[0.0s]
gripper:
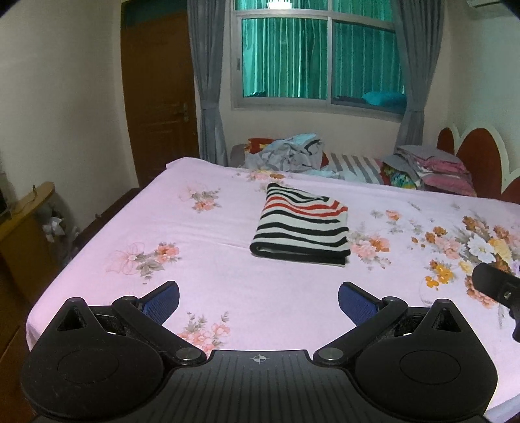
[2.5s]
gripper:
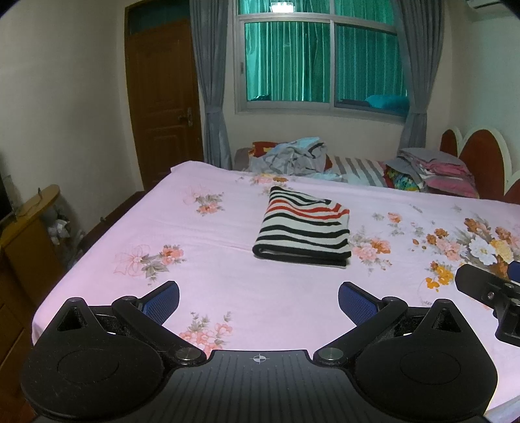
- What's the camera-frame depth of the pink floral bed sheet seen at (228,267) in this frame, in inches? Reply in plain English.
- That's 21.7 inches.
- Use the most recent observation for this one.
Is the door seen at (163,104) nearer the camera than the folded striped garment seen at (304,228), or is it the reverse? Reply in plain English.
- The nearer one is the folded striped garment.
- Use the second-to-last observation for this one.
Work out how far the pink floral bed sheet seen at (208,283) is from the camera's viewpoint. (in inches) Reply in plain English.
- 19.5 inches or so.
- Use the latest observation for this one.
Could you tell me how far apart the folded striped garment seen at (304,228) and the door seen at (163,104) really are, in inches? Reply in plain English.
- My estimate is 82.3 inches.
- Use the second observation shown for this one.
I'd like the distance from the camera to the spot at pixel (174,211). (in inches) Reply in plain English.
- I'd say 29.1 inches.
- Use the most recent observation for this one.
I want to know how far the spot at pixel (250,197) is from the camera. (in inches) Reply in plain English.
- It's roughly 32.3 inches from the lens.
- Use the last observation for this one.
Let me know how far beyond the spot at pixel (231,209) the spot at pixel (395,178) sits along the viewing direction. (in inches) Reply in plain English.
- The spot at pixel (395,178) is 30.8 inches farther back.
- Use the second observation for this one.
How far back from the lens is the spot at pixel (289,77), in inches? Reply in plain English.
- The depth is 75.1 inches.
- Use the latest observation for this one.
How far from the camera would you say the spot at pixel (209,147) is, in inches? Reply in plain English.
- 82.0 inches.
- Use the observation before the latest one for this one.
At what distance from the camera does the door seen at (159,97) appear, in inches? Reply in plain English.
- 75.8 inches.
